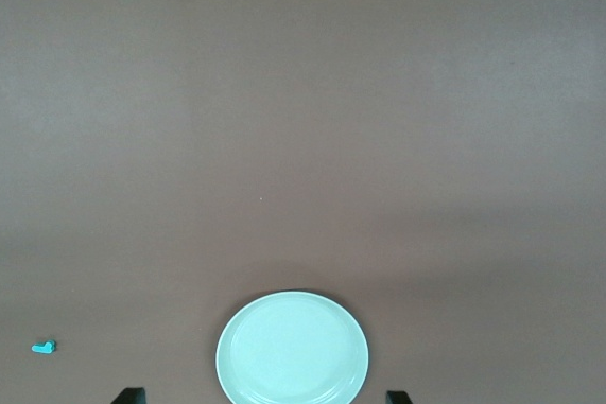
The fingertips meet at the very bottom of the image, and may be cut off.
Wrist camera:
### What lateral offset do the fingertips have to make up to be aligned with the green plate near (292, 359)? A rough figure will do. Spell it out.
nine millimetres to the right

### Robot self-check: advance 200 millimetres in gripper direction; still short of the green plate?
yep

